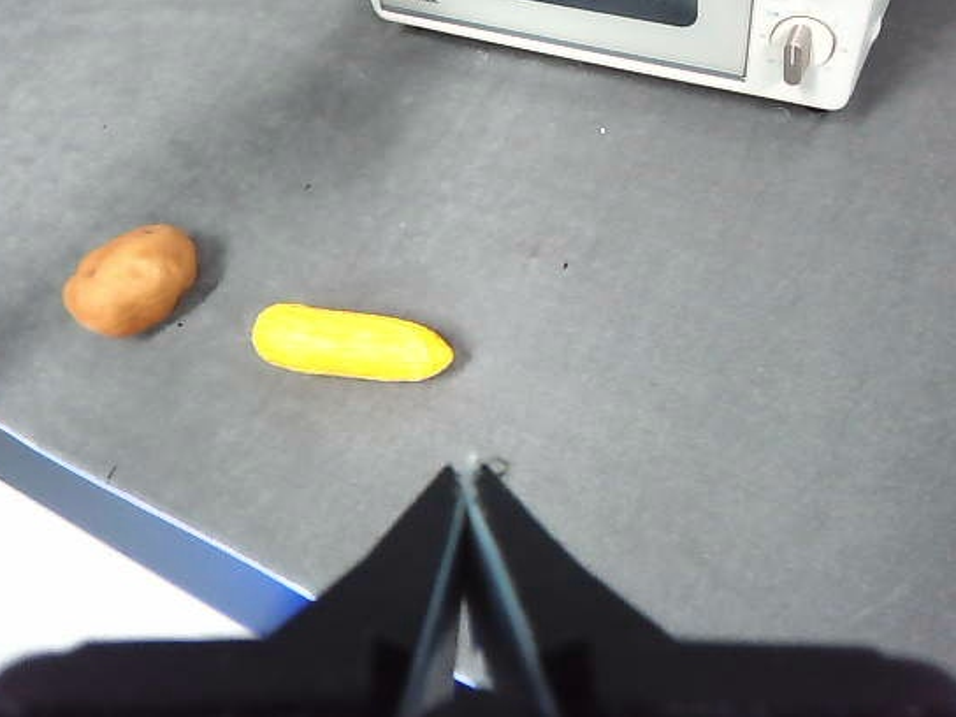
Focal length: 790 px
length (the matte brown potato) (cm): 9.5
true width of the matte brown potato (cm): 6.5
